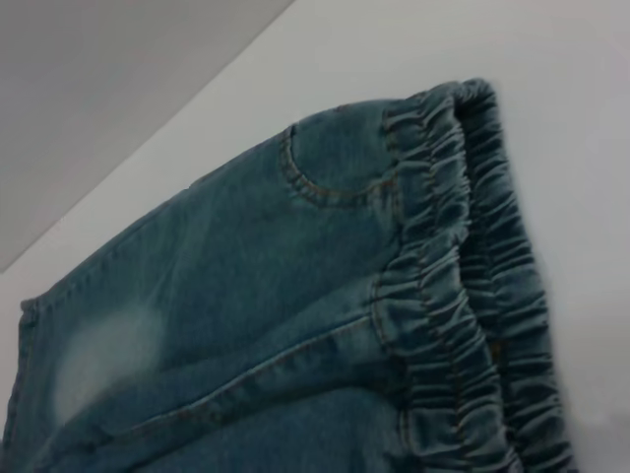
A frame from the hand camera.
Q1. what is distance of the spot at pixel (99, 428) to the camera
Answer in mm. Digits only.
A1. 415

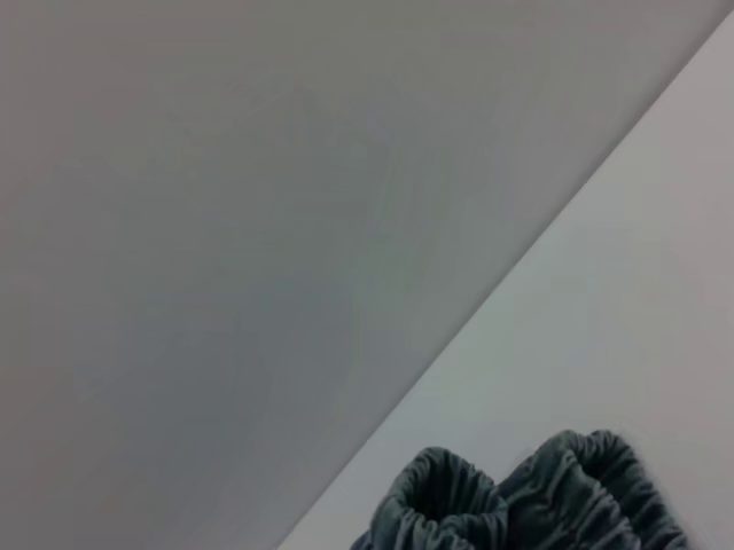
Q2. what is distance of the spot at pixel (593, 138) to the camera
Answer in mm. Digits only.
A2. 345

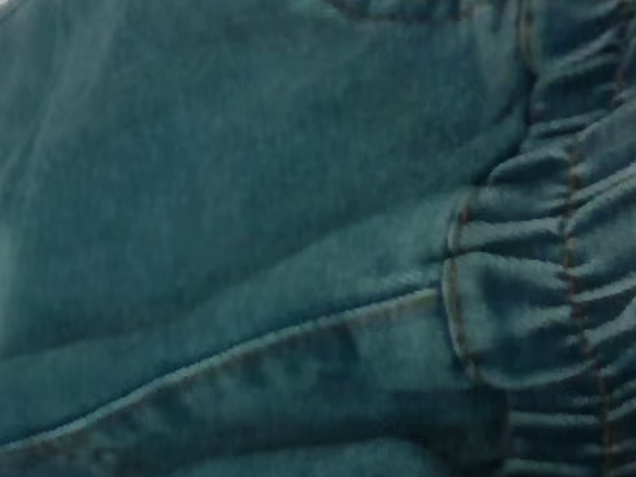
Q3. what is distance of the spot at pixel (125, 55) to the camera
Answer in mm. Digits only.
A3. 350

